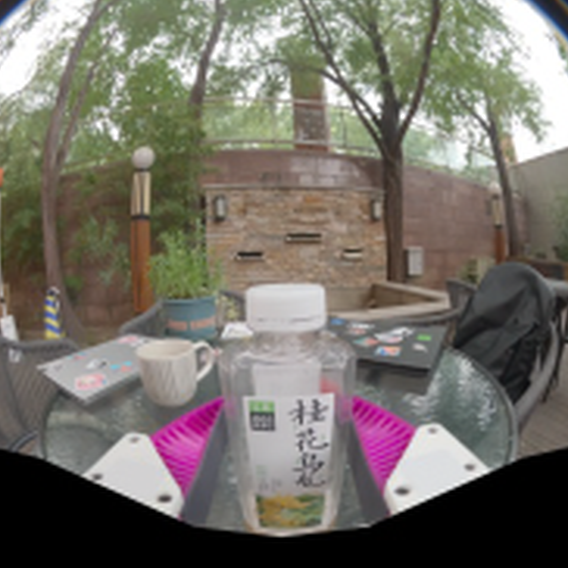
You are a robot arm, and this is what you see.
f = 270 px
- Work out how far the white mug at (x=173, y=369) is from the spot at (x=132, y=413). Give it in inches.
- 3.7 in
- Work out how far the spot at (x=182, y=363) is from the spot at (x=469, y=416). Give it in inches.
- 15.7 in
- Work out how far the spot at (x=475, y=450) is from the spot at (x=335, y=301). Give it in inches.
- 141.5 in
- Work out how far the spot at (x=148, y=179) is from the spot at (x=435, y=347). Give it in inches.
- 111.4 in
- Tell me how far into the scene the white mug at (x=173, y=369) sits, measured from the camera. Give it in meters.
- 0.332 m
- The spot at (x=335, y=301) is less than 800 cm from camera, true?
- Yes
